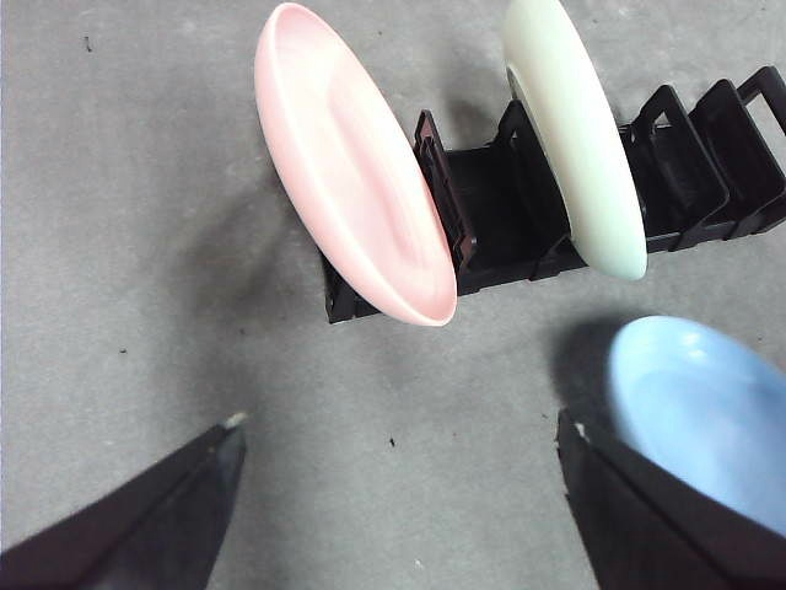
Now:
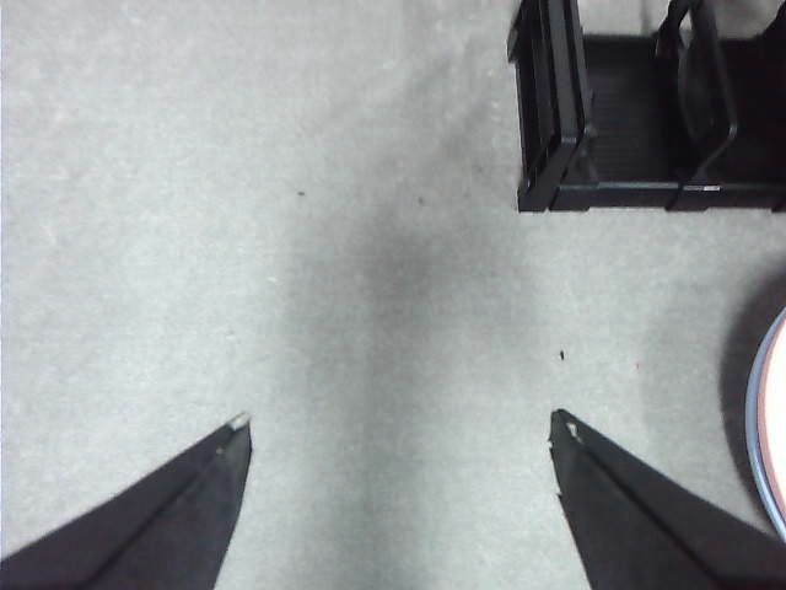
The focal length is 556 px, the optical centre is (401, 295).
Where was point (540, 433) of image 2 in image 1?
[387, 517]
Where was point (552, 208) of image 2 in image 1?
[357, 315]
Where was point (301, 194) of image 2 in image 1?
[123, 352]
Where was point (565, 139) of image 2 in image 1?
hidden
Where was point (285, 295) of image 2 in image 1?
[124, 455]
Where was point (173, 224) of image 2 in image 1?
out of view
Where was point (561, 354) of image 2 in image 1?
[392, 441]
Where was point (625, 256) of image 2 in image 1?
[427, 342]
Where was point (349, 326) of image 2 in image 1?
hidden
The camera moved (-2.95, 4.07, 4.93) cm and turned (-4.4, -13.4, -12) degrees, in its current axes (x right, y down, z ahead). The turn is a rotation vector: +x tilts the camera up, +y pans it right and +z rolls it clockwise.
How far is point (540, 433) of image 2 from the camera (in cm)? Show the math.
Match in image 1: (387, 517)
Lens distortion: small
Corrected for the turn = (387, 517) rotated by (4.4, 13.4, 12) degrees = (475, 477)
Disparity in x = 475 − 540 = -65 px
Pixels from centre = 475 − 401 = 74 px
Depth = (focal length × move right − pixels from centre × move ahead) ÷ disparity = (556 × (-2.95) − 74 × 4.93) ÷ (-65) = (-1640.2 − 364.82) ÷ (-65) = -2005.02 ÷ (-65) = 30.8 cm
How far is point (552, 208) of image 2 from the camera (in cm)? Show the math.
Match in image 1: (357, 315)
Lens distortion: small
Corrected for the turn = (357, 315) rotated by (4.4, 13.4, 12) degrees = (488, 276)
Disparity in y = 276 − 208 = 68 px
Pixels from centre = 276 − 295 = -19 px
Depth = (focal length × move down − pixels from centre × move ahead) ÷ disparity = (556 × 4.07 − (-19) × 4.93) ÷ 68 = (2262.92 − (-93.67)) ÷ 68 = 2356.59 ÷ 68 = 34.7 cm
